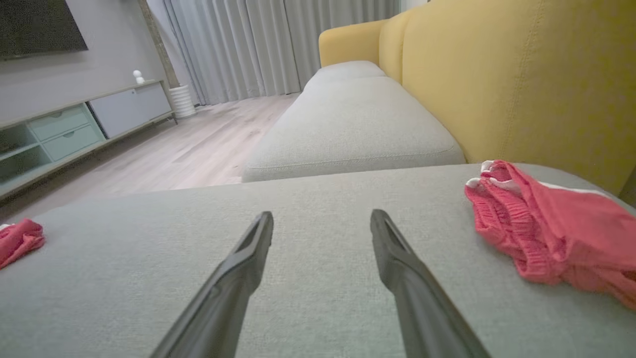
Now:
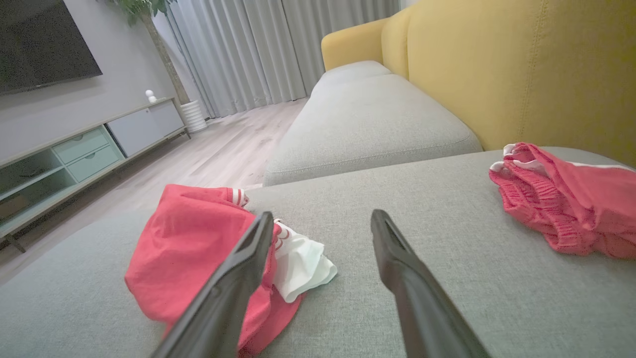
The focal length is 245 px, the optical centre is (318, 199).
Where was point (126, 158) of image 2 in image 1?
[107, 139]
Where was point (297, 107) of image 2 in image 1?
[289, 101]
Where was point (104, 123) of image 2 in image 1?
[86, 101]
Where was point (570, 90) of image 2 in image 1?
[555, 109]
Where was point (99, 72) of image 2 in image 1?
[85, 47]
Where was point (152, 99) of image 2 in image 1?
[139, 80]
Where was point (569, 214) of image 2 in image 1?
[540, 241]
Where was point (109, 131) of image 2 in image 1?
[91, 109]
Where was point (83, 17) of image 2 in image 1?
out of view
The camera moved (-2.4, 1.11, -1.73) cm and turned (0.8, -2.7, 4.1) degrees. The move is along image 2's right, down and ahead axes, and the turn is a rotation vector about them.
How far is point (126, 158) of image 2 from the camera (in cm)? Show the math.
Match in image 1: (107, 139)
Lens distortion: small
With the camera's turn undone = (107, 139) rotated by (-0.8, 2.7, -4.1) degrees = (123, 159)
Shift in x = 123 - 126 = -3 px, too small to triangulate
Depth by eye ≈ 209.1 cm
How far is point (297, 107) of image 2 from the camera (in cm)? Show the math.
Match in image 1: (289, 101)
Lens distortion: small
With the camera's turn undone = (289, 101) rotated by (-0.8, 2.7, -4.1) degrees = (294, 107)
Shift in x = 294 - 297 = -3 px, too small to triangulate
Depth by eye ≈ 306.5 cm
